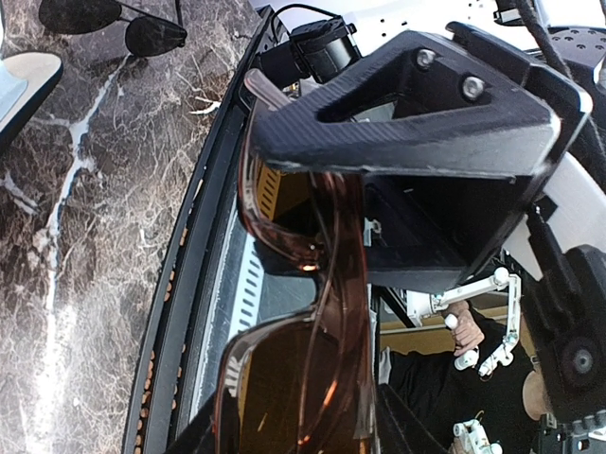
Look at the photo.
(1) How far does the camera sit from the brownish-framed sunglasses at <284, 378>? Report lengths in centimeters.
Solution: It's roughly 6.3 centimeters from the lens.
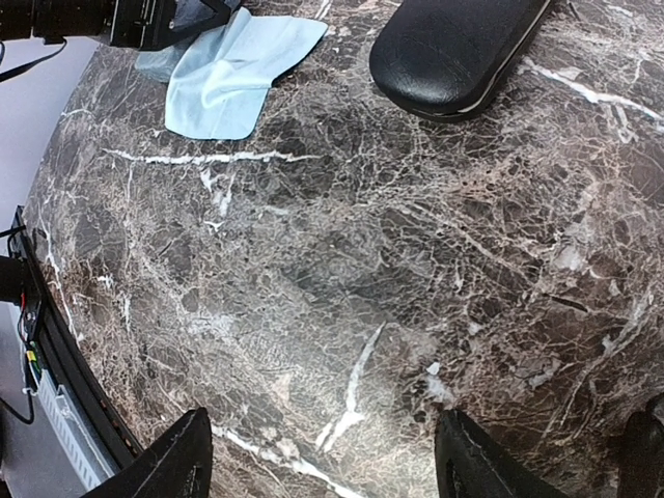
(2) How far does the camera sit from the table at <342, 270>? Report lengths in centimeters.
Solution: It's roughly 17.3 centimeters from the lens.
